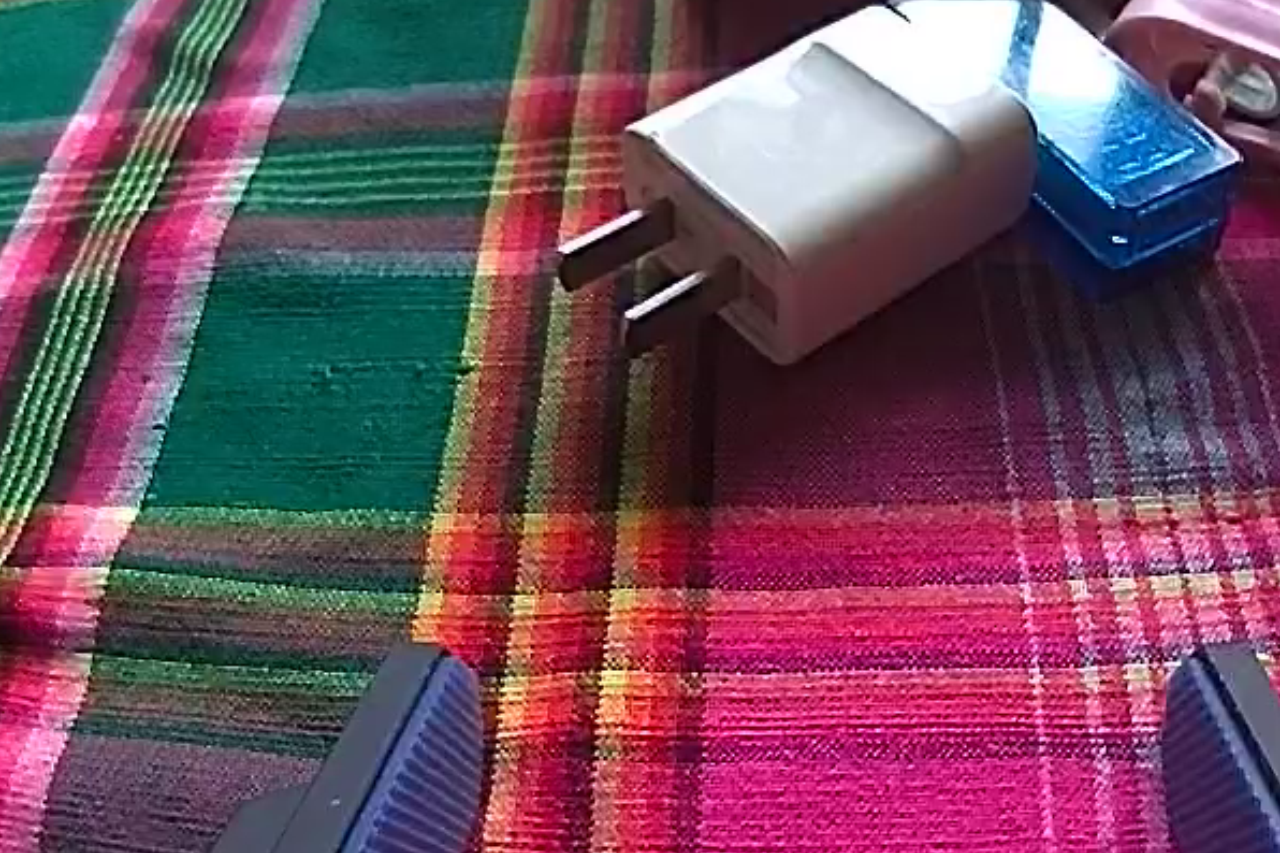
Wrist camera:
> teleop here, will the white charger @ (x=817, y=181) fit between the pads at 0.07m open?
Yep.
> From the camera, how far is the blue case @ (x=1139, y=181)?
0.154m.
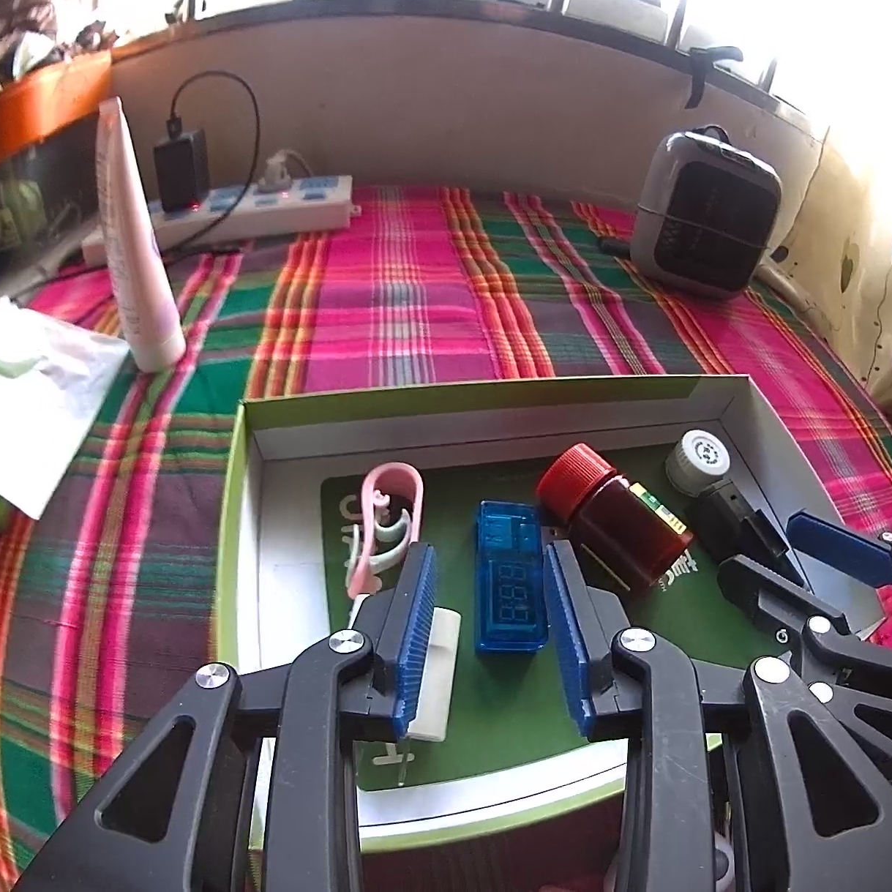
> From the camera, how far is the pink clip @ (x=387, y=481)?
0.159m.
